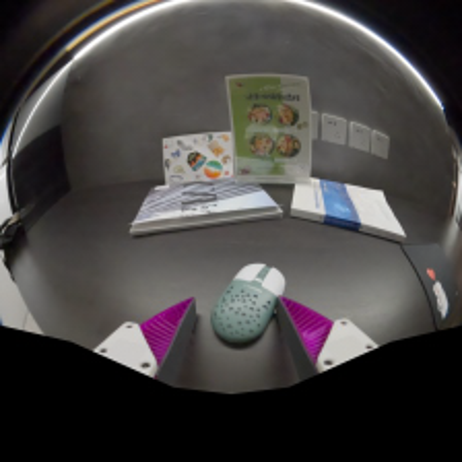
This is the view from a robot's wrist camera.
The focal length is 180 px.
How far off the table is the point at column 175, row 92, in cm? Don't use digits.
thirty centimetres
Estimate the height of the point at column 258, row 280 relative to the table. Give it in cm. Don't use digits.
four centimetres
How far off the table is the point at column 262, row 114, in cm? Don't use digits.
twenty-one centimetres
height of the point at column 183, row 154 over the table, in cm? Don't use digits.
nine centimetres
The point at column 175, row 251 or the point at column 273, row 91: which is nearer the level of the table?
the point at column 175, row 251
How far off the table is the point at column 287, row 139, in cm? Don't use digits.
fourteen centimetres
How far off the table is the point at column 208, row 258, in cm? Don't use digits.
zero centimetres
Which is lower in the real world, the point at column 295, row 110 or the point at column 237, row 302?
the point at column 237, row 302
